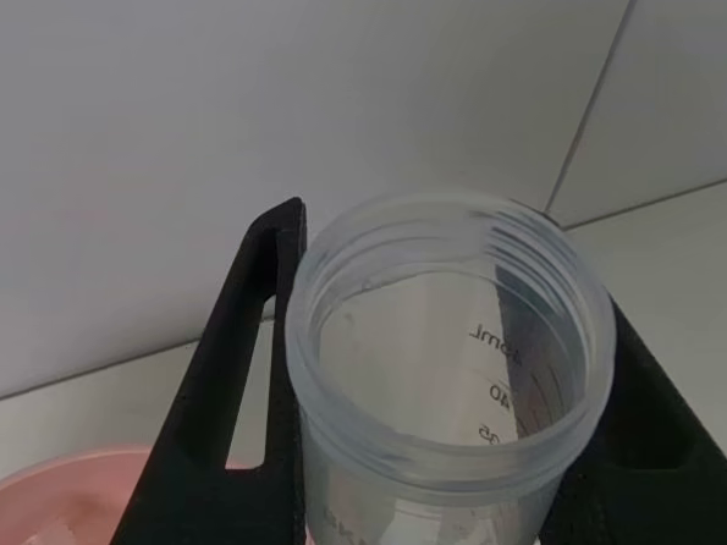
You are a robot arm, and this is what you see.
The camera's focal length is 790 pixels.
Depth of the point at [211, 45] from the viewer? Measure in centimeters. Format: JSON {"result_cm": 21.0}
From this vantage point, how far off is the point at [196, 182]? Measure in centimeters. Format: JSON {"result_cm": 25.3}
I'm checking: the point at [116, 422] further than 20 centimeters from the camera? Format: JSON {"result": true}
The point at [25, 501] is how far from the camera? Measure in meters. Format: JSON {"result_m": 0.232}
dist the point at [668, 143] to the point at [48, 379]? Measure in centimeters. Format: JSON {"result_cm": 28.3}
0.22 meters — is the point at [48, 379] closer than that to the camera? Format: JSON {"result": false}
